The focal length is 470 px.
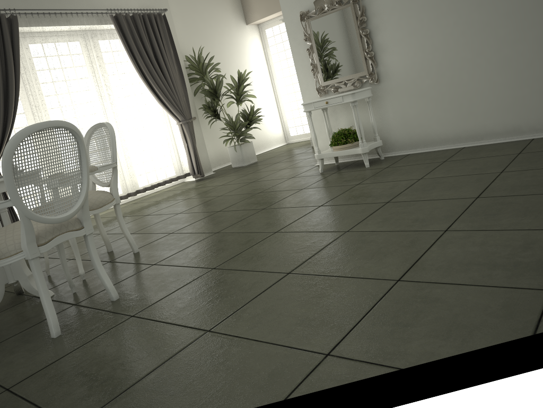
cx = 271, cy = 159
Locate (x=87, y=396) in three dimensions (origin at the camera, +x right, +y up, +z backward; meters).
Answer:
(-0.67, -0.87, -1.72)

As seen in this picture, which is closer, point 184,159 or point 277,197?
point 277,197

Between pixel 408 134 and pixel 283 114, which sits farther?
pixel 283 114

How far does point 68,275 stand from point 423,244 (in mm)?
2181

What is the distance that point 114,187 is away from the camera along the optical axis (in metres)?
3.63

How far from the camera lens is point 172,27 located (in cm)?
746

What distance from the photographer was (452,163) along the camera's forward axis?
410 cm

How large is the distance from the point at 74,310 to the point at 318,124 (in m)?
3.74

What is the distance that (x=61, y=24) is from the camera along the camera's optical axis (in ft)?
19.9

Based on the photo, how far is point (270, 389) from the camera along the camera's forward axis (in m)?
1.49

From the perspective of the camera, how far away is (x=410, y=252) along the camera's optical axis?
7.62ft

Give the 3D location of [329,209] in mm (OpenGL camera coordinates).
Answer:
(437, -378, -3553)

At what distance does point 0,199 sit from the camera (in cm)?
304

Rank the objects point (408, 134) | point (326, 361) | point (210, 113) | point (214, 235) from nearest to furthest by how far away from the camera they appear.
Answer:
point (326, 361)
point (214, 235)
point (408, 134)
point (210, 113)

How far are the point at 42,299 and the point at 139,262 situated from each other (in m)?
1.04

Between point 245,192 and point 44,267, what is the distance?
2114 millimetres

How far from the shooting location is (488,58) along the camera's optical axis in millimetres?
4392

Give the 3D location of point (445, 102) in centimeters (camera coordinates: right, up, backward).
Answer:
(176, 58, -474)

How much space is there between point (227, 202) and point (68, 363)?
114 inches

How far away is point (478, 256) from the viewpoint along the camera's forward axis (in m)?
2.09

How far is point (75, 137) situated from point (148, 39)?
4728 mm

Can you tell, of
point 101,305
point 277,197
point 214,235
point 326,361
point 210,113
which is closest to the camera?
point 326,361

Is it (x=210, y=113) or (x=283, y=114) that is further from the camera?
(x=283, y=114)
